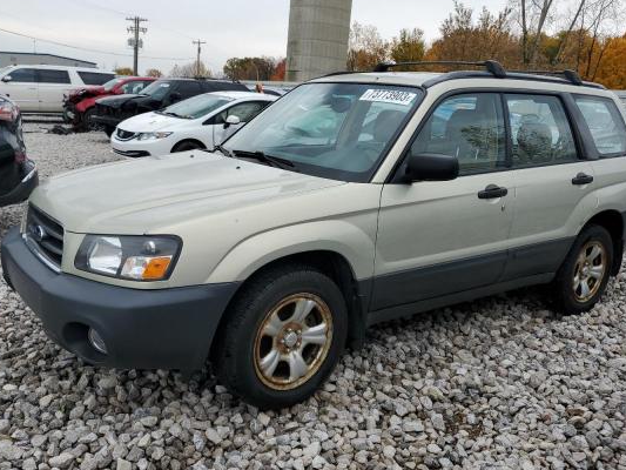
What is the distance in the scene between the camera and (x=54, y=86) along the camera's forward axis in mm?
19528

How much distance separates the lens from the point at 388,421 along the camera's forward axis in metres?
3.24

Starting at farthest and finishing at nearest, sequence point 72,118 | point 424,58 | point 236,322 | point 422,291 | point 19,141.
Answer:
point 424,58 > point 72,118 > point 19,141 > point 422,291 > point 236,322

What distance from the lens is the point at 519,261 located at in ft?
13.6

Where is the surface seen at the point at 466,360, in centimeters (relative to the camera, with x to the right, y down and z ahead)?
(101, 82, 395)

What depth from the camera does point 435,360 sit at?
3910 mm

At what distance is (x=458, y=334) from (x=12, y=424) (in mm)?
2858

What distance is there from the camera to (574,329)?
4.57 meters

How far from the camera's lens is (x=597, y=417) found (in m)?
3.37

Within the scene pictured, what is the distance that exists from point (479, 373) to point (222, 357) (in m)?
1.76

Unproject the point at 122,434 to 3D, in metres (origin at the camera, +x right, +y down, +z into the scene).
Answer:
(-0.92, 0.97, 2.93)

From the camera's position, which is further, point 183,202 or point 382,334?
point 382,334

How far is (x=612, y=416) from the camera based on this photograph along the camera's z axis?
11.2 ft

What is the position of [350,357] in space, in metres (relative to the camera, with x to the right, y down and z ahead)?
(0.24, 0.78, 3.83)

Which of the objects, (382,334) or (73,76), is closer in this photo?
(382,334)

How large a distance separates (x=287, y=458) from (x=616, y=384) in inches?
88.1

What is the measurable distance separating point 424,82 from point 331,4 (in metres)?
24.6

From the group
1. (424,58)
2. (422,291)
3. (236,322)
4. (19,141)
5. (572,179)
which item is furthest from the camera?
(424,58)

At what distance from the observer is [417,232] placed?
3456mm

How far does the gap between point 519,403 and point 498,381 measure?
0.90 feet

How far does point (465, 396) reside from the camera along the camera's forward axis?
3.53 metres

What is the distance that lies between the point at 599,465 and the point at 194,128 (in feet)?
29.3

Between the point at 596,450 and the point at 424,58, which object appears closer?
the point at 596,450
